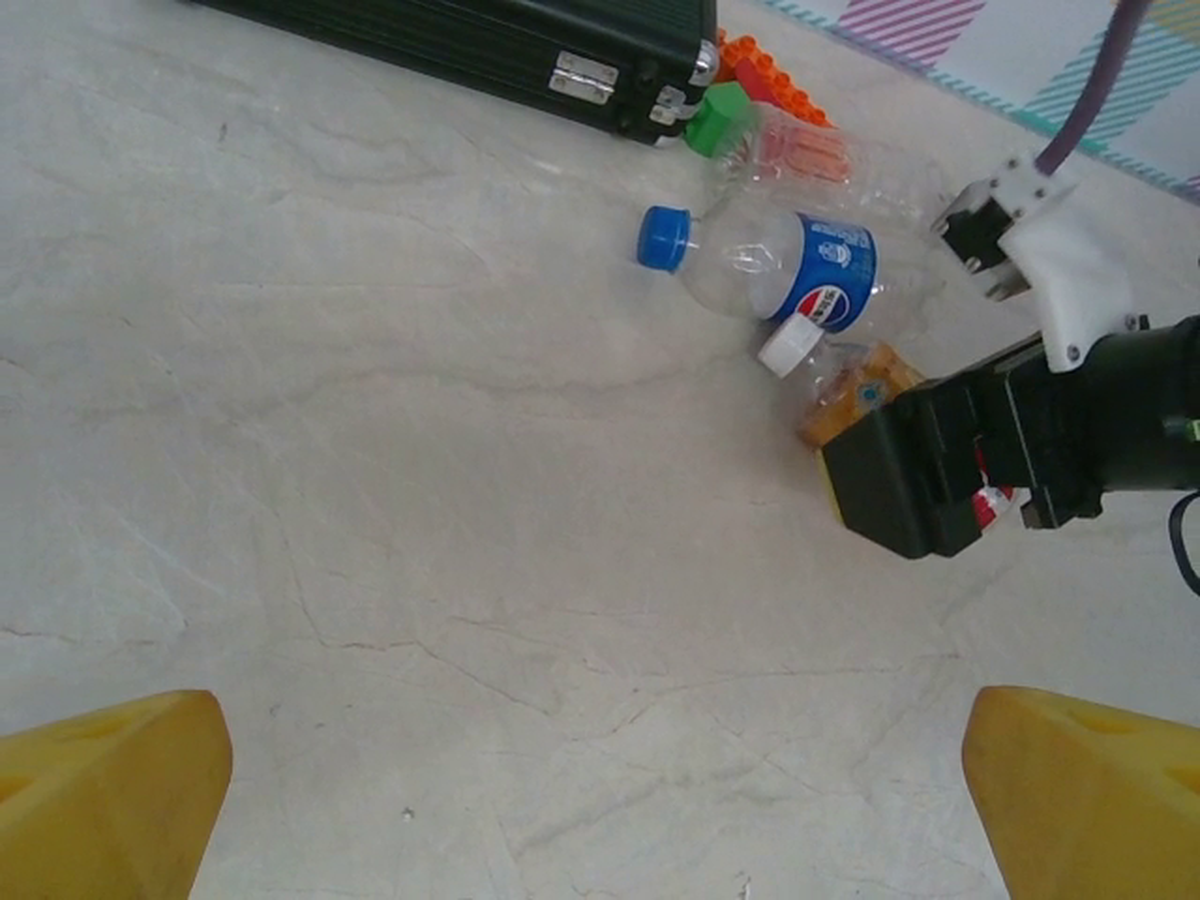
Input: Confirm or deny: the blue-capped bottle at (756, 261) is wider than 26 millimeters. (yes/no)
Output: yes
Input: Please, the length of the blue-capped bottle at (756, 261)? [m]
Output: Maybe 0.155 meters.
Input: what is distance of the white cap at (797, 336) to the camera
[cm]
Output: I'd say 35.9 centimeters.
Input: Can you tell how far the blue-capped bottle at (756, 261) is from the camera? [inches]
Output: About 13.9 inches.
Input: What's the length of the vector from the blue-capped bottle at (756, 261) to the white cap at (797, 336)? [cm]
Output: Roughly 4.1 centimeters.
